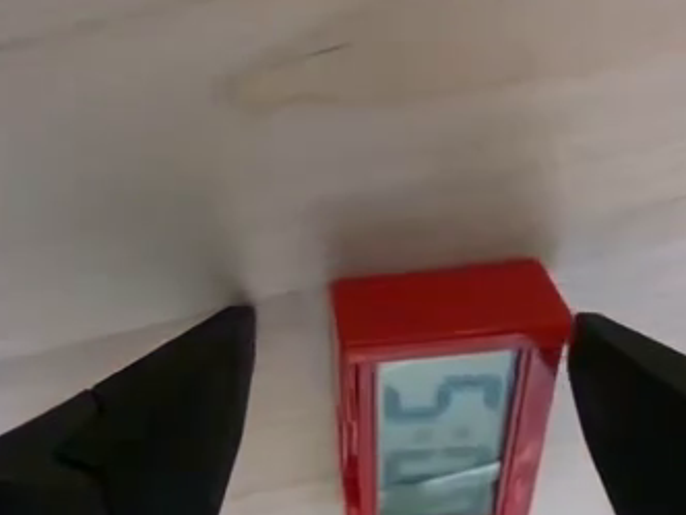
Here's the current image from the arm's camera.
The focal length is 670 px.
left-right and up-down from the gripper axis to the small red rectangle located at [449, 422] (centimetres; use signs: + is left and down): (-0.7, 1.2)
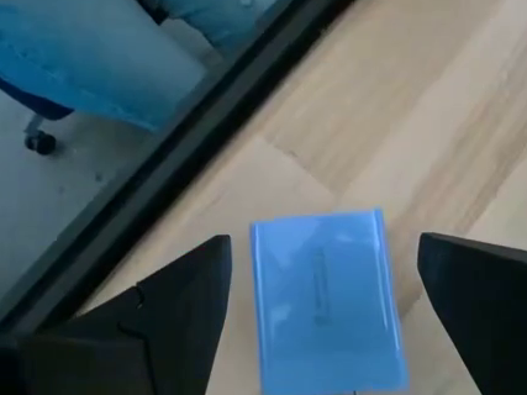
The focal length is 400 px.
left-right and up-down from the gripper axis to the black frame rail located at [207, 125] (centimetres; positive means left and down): (4.6, -2.0)
